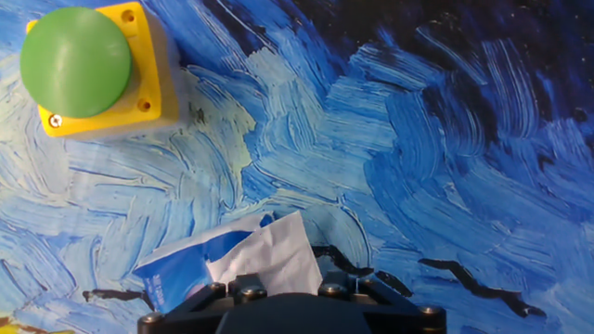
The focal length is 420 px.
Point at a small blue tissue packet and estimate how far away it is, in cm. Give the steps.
Position in the image: (172, 270)
Edge pixels: (147, 291), (255, 215)
Apparent span = √((255 − 147)² + (291 − 215)²) = 132 px
Actual span ≈ 8.1 cm
Depth = focal length × actual span ÷ apparent span = 420 × 8.1 ÷ 132 = 25.8 cm
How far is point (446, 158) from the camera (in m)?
0.30
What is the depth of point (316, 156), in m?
0.30
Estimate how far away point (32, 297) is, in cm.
30.3
